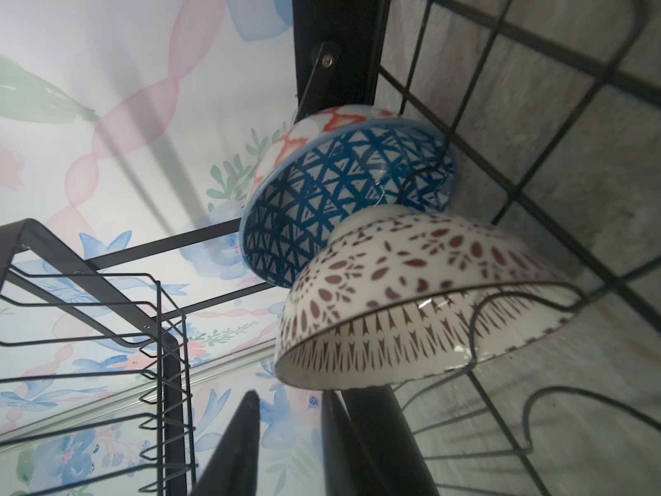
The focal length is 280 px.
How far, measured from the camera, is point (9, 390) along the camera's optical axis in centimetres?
42.6

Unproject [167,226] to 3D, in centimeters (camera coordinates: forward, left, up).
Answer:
(29.5, 18.8, 2.4)

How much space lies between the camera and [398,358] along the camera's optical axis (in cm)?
16.8

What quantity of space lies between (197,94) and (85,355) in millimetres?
494

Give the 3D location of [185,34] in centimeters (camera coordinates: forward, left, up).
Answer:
(17.8, 10.0, 13.8)

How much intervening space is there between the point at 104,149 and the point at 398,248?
0.255 m

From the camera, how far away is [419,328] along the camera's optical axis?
0.169 metres

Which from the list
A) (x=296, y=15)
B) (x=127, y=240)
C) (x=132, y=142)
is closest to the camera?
(x=296, y=15)

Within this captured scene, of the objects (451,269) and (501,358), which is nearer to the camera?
(451,269)

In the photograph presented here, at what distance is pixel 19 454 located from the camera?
52.7cm

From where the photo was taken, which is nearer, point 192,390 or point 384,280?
point 384,280

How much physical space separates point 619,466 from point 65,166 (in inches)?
14.74

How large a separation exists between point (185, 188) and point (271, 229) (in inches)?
5.99

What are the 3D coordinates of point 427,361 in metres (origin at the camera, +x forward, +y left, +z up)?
(0.165, -0.052, -0.059)

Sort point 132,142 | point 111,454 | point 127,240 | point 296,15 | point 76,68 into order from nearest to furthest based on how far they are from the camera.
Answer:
point 296,15
point 76,68
point 132,142
point 127,240
point 111,454

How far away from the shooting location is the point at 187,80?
0.198m

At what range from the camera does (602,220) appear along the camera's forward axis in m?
0.108

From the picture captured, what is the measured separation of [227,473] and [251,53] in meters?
0.238

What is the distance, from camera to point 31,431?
53.6 cm

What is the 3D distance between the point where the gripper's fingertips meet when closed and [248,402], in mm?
13

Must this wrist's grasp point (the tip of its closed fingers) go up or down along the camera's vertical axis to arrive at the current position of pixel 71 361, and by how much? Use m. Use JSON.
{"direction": "down", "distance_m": 0.140}

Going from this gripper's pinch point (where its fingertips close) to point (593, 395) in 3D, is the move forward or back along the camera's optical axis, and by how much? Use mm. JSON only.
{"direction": "forward", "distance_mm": 36}

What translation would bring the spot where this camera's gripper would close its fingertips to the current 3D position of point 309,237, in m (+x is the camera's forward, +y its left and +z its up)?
(0.107, 0.001, 0.057)

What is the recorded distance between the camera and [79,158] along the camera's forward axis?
20.5 centimetres

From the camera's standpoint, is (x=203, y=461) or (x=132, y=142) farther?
(x=203, y=461)

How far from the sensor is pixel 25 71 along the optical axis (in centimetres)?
15.4

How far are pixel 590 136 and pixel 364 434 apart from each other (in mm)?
261
